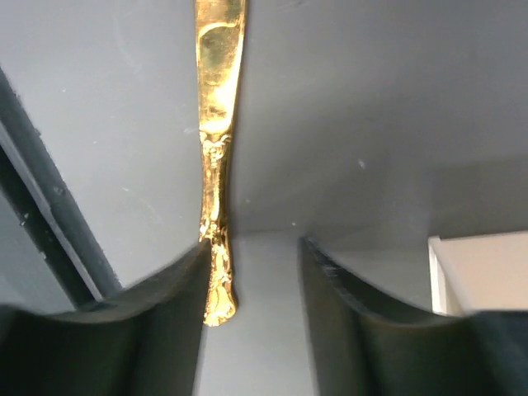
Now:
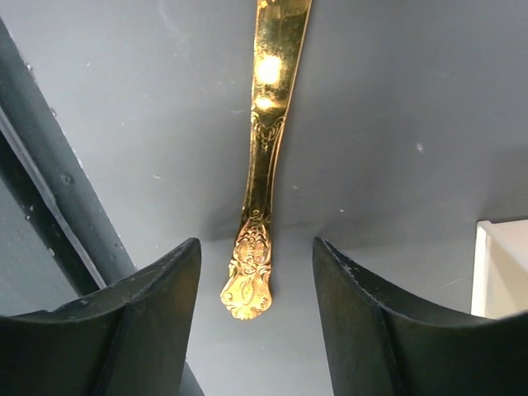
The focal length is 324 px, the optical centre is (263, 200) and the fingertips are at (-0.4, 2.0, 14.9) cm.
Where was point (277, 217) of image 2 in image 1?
[233, 229]
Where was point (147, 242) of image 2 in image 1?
[123, 248]
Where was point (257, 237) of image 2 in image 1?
[216, 247]
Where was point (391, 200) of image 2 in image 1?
[340, 214]
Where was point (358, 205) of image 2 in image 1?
[309, 219]
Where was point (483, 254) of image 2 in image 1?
[436, 270]
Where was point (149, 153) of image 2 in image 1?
[118, 168]
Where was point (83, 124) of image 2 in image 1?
[63, 142]
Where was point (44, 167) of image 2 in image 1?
[40, 179]
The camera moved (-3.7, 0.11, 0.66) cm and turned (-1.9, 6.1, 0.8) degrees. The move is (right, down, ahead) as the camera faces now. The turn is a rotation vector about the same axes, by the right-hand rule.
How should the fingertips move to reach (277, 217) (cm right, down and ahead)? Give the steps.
Same point in image 1: (233, 229)
Lens distortion: small
Corrected for the turn = (233, 229) rotated by (1.9, -6.1, -0.8) degrees = (198, 219)
Disparity in x = 198 − 277 = -79 px
Pixels from centre = 198 − 263 = -65 px
Depth = (focal length × move right − pixels from centre × move ahead) / disparity = (324 × (-3.7) − (-65) × 0.66) / (-79) = (-1198.8 − (-42.9)) / (-79) = -1155.9 / (-79) = 14.6 cm
Right of the camera = (x − centre x) × depth / focal length = (277 − 263) × 14.6 / 324 = 0.6 cm
Down from the camera = (y − centre y) × depth / focal length = (217 − 200) × 14.6 / 324 = 0.8 cm
From the fingertips = (right, down, depth) − fingertips = (0.6, 0.8, 14.6) − (-0.4, 2.0, 14.9) = (1.0, -1.2, -0.3) cm
Is that point where the fingertips would close? maybe
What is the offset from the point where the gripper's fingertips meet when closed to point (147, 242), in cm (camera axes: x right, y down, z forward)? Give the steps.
Same point in image 1: (123, 248)
Lens distortion: small
Corrected for the turn = (123, 248) rotated by (1.9, -6.1, -0.8) degrees = (81, 242)
Disparity in x = 81 − 147 = -66 px
Pixels from centre = 81 − 263 = -182 px
Depth = (focal length × move right − pixels from centre × move ahead) / disparity = (324 × (-3.7) − (-182) × 0.66) / (-66) = (-1198.8 − (-120.12)) / (-66) = -1078.68 / (-66) = 16.3 cm
Right of the camera = (x − centre x) × depth / focal length = (147 − 263) × 16.3 / 324 = -5.8 cm
Down from the camera = (y − centre y) × depth / focal length = (242 − 200) × 16.3 / 324 = 2.1 cm
From the fingertips = (right, down, depth) − fingertips = (-5.8, 2.1, 16.3) − (-0.4, 2.0, 14.9) = (-5.4, 0.1, 1.4) cm
Is that point where the fingertips would close? no
